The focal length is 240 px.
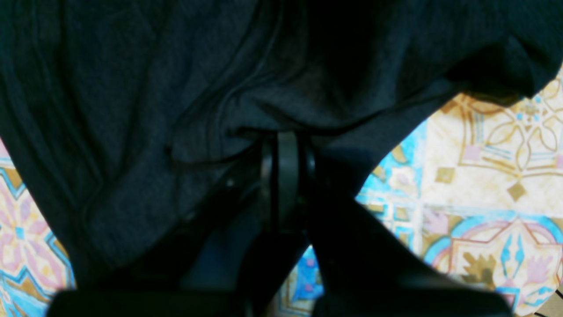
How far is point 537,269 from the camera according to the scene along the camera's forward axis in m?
0.10

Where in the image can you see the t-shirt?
(132, 87)

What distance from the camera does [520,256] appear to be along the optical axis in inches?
3.96

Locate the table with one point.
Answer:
[484, 176]
